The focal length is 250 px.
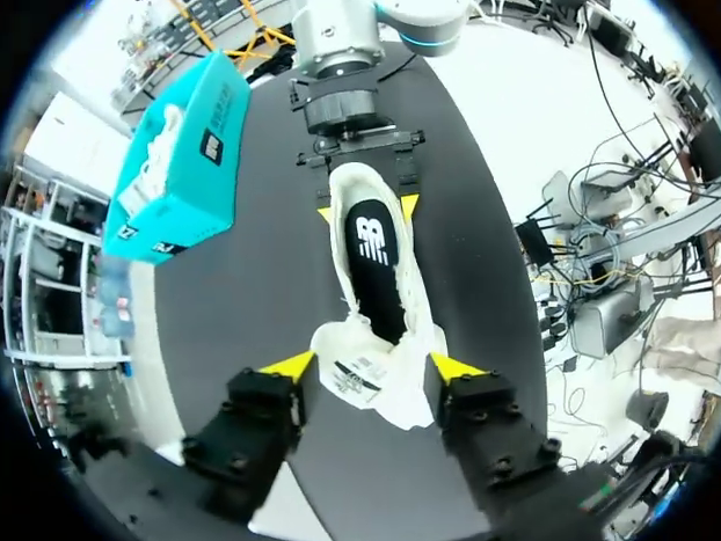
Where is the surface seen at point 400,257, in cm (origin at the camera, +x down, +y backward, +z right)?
(-1.4, -25.8, 4.3)

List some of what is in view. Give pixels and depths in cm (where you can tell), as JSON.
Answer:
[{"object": "raised tongue", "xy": [369, 375]}, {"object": "black insole", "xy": [373, 256], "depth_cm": 27.5}]

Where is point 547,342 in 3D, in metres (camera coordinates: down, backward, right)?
(0.289, -0.729, 0.740)

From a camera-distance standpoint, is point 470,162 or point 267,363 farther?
point 267,363

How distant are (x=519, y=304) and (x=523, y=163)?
3.910 feet

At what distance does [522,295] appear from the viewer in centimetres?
26.1

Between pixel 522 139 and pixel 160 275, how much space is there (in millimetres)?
1699

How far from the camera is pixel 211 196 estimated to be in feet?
1.04

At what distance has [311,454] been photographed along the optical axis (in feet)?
0.95

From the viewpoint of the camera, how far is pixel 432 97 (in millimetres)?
330

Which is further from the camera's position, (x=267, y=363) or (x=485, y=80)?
(x=485, y=80)

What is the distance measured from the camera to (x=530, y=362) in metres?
0.24

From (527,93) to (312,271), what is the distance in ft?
6.19

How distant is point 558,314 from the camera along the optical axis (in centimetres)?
73.5

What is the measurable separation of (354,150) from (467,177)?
0.550 feet

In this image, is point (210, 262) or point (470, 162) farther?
point (210, 262)

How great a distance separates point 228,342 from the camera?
0.34 meters

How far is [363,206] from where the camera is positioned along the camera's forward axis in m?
0.27
